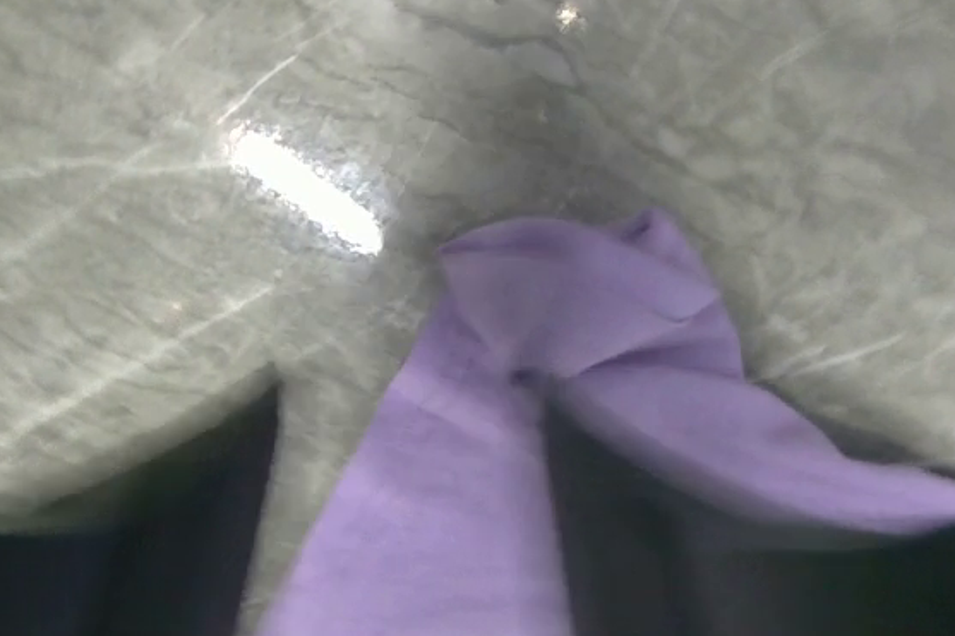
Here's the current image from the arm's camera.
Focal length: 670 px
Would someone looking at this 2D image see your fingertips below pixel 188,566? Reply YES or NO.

NO

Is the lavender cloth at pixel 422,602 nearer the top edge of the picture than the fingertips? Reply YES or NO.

NO

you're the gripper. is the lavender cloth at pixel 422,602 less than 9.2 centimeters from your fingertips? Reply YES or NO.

NO

